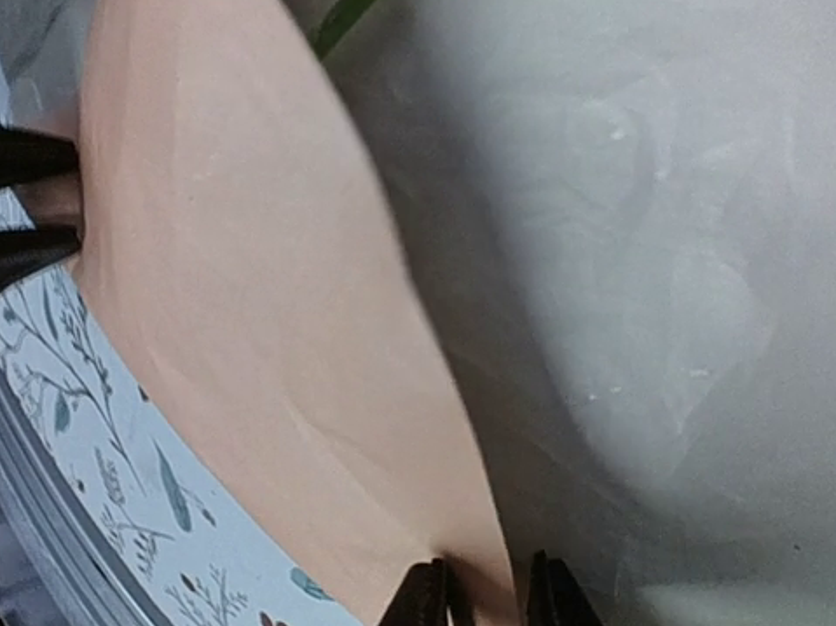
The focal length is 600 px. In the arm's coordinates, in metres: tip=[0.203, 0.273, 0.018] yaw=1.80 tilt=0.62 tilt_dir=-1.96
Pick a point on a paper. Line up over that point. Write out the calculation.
Paper: at (239, 271)
Spot straight below the gripper: (492, 579)
Gap right in the picture ≈ -0.061 m
Gap up in the picture ≈ 0.053 m
Picture right, in the arm's axes = (cos(yaw), sin(yaw)) = (cos(1.80), sin(1.80)) = (-0.227, 0.974)
Picture up, in the arm's axes = (-sin(yaw), cos(yaw)) = (-0.974, -0.227)
Move = gap right × picture right + gap up × picture up = -0.061 × (-0.227, 0.974) + 0.053 × (-0.974, -0.227) = (-0.038, -0.071) m
Goal = tip + move = (0.203, 0.273) + (-0.038, -0.071) = (0.165, 0.202) m
Distance to move = √((-0.038)² + (-0.071)²) = 0.081 m
Lined up to begin with (within 0.02 m)? 0.081 ≥ 0.02, so no
